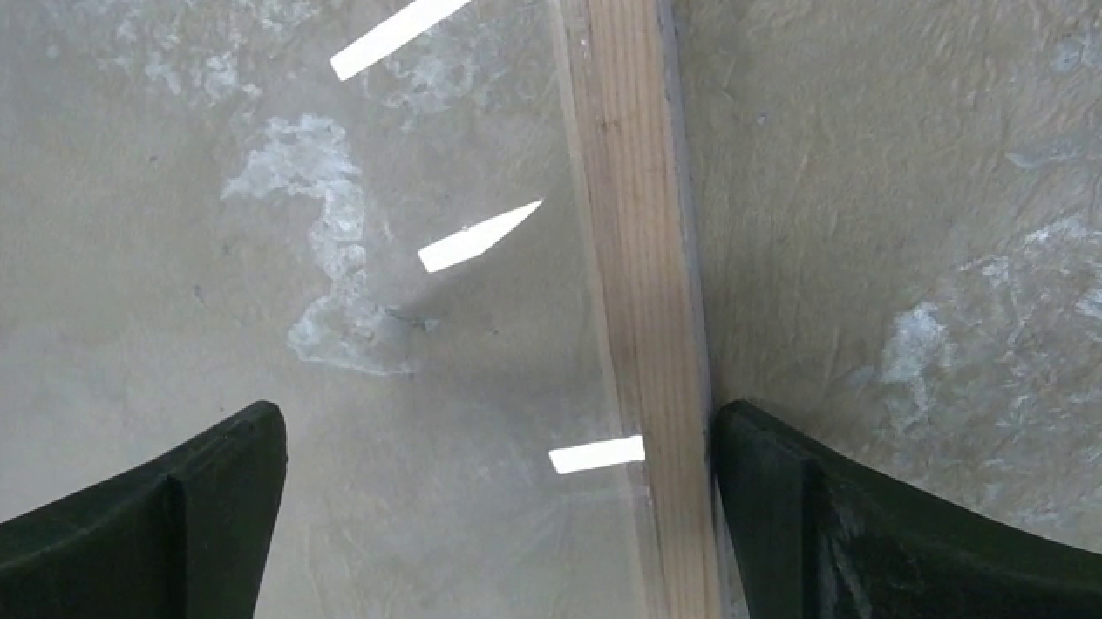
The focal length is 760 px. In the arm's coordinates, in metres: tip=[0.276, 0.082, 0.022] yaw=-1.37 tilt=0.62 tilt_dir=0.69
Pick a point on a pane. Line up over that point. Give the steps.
Pane: pixel (100, 215)
Going straight down, the gripper lands at: (521, 388)
Gap right in the image ≈ -0.102 m
Gap up in the image ≈ 0.032 m
Image right, in the arm's axes = (cos(yaw), sin(yaw)) = (cos(-1.37), sin(-1.37)) = (0.199, -0.980)
Image up, in the arm's axes = (-sin(yaw), cos(yaw)) = (0.980, 0.199)
Move = gap right × image right + gap up × image up = -0.102 × (0.199, -0.980) + 0.032 × (0.980, 0.199) = (0.011, 0.106) m
Goal = tip + move = (0.276, 0.082) + (0.011, 0.106) = (0.287, 0.188) m
Distance to move = √(0.011² + 0.106²) = 0.107 m
Lined up before moving (within 0.02 m)? 0.107 ≥ 0.02, so no
